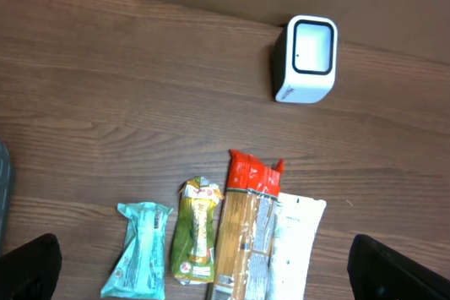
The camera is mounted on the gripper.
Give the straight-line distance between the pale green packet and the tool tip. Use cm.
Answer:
Approx. 29.5 cm
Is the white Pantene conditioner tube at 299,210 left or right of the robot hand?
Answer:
Right
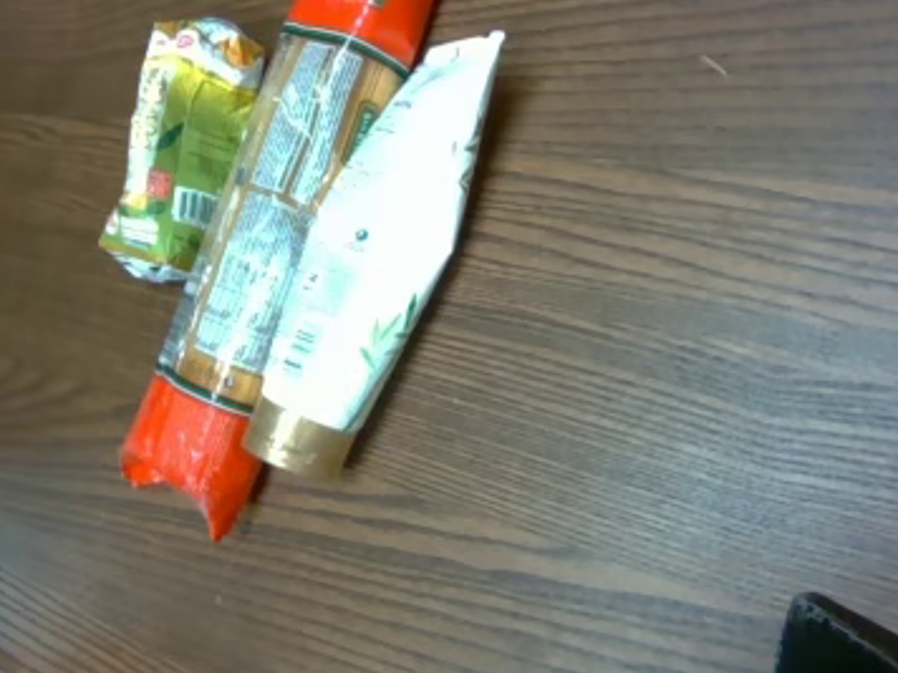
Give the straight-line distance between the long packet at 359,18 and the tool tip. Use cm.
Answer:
Approx. 34.5 cm
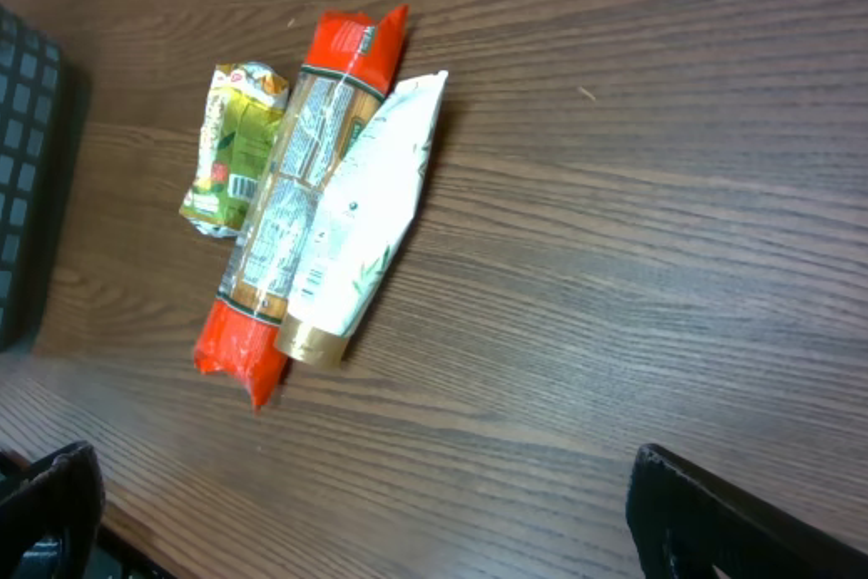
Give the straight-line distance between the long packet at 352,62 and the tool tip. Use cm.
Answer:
Approx. 34.5 cm
